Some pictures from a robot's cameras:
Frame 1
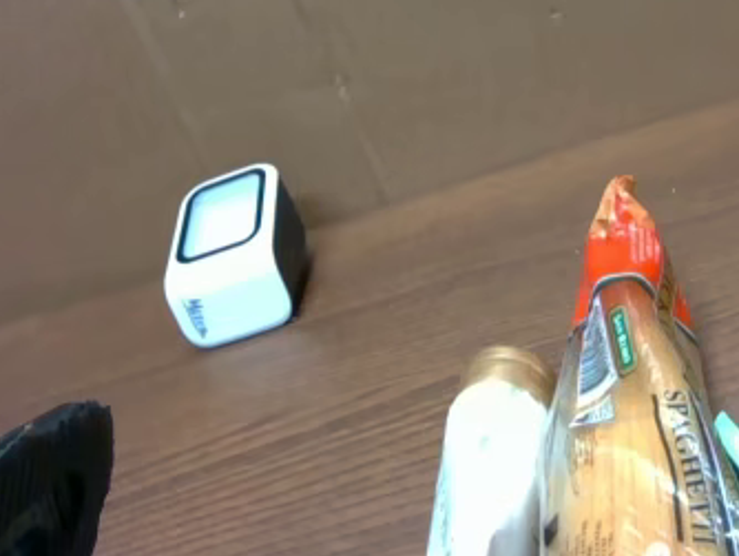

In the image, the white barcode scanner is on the left.
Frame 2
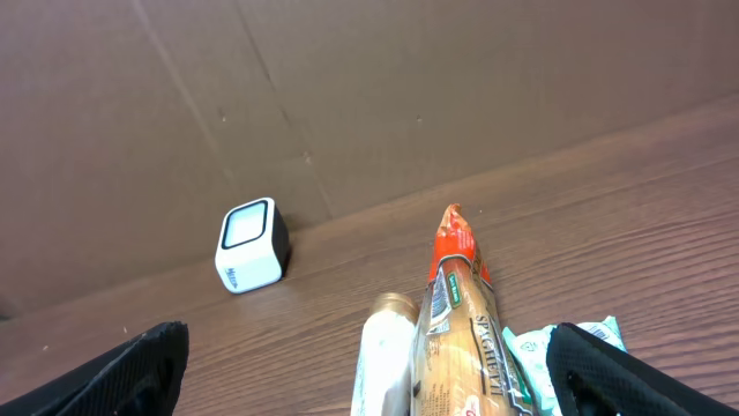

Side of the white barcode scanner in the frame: left.
